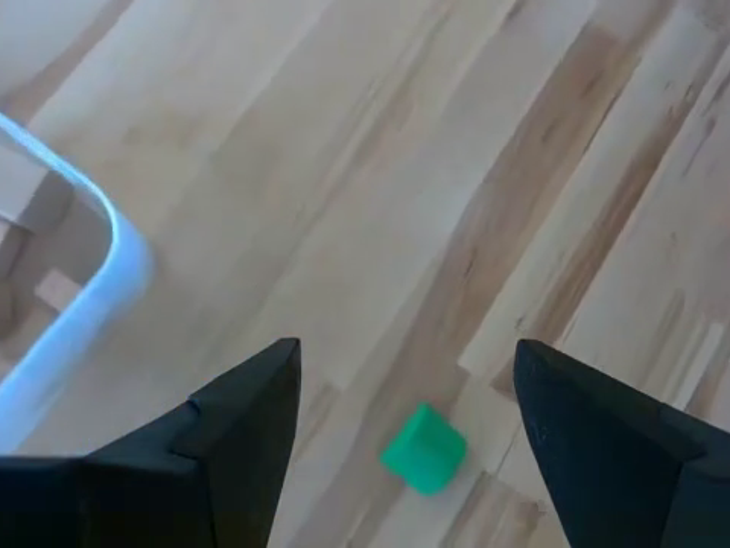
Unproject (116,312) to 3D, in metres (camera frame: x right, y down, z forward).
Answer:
(-0.130, 0.020, 0.258)

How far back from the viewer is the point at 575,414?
0.080 metres

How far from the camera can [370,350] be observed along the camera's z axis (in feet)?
0.899

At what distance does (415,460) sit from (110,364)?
167 millimetres

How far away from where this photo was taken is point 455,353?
0.279m

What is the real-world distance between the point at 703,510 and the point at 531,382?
0.141 ft

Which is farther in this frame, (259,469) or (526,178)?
(526,178)

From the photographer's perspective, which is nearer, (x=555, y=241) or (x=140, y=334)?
(x=140, y=334)

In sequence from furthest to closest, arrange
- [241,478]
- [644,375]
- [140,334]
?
[644,375] → [140,334] → [241,478]

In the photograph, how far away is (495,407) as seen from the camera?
0.278 metres

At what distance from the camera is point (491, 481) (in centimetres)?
27.3

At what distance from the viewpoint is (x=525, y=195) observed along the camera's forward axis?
295 millimetres

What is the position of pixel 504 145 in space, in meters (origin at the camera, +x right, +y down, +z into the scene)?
(0.084, -0.078, 0.297)

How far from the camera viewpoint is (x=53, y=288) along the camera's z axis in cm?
22.8

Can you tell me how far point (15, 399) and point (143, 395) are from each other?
2.60 inches

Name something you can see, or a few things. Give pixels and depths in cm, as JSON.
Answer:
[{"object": "green block", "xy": [425, 448], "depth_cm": 25.5}]

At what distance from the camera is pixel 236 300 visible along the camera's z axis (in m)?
0.269
